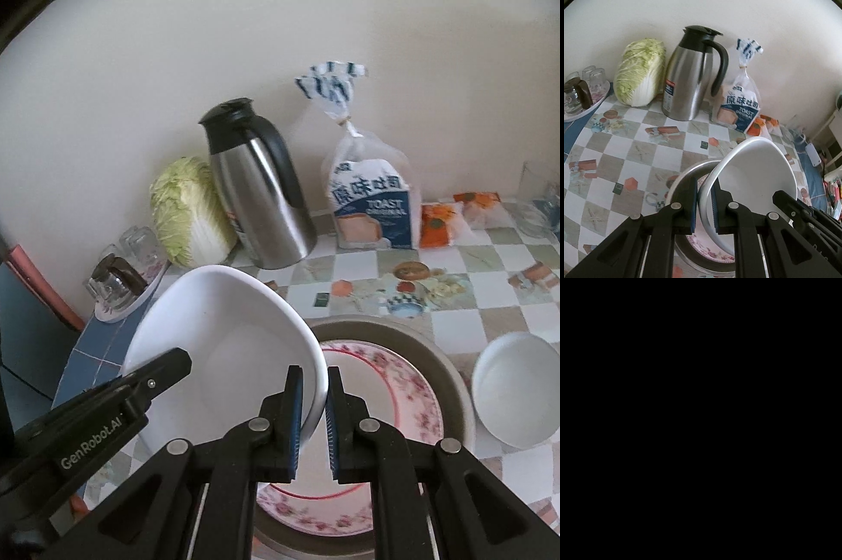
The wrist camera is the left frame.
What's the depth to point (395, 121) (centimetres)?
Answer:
About 36.0 centimetres from the camera.
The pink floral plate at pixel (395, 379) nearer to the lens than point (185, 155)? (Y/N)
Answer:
Y
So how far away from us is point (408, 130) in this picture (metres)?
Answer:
Point (408, 130) sits about 0.364 metres away.
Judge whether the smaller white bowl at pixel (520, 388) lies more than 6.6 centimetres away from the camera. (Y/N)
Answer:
Y
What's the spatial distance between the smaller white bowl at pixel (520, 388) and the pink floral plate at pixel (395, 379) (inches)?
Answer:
About 5.6 inches.
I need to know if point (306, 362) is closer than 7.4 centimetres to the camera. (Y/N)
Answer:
N
